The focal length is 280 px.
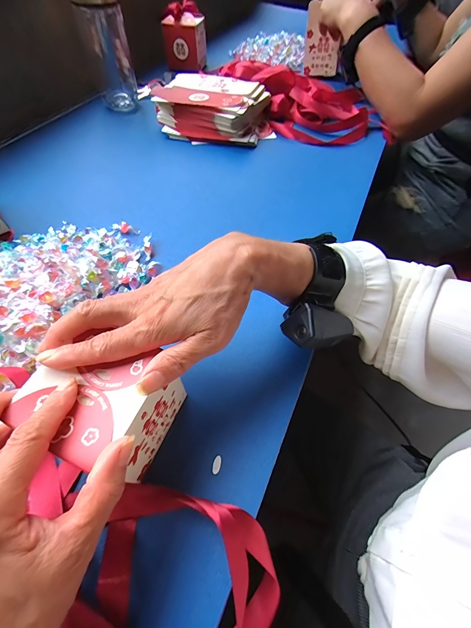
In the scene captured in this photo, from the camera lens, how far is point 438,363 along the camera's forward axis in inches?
10.42

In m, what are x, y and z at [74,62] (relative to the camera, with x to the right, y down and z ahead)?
(-0.311, -0.486, 0.543)

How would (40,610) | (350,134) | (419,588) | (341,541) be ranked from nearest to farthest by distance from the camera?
(40,610) → (419,588) → (341,541) → (350,134)

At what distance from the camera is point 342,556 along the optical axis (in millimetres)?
386

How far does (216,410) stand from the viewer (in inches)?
10.15

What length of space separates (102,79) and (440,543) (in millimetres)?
849

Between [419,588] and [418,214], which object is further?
[418,214]

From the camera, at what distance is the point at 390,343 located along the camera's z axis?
0.276 meters

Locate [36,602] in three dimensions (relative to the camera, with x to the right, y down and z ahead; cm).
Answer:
(-8.7, 12.7, 12.3)

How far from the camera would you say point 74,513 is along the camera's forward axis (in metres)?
0.143

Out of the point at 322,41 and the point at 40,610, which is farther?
the point at 322,41

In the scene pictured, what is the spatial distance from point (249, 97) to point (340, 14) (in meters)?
0.265

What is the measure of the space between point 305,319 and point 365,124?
1.791 feet

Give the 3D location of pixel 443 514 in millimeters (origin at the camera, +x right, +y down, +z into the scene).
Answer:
(154, 149, 208)

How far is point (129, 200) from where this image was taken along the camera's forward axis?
42.4cm

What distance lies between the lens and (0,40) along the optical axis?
0.473 m

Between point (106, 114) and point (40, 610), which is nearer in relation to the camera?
point (40, 610)

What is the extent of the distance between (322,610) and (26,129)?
91.8 centimetres

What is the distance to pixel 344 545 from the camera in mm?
391

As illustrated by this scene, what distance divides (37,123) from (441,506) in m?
0.825

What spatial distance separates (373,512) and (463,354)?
11.78 inches

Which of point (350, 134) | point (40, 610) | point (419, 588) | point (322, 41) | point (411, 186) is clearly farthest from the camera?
point (411, 186)

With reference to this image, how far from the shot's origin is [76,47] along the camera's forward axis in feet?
1.733
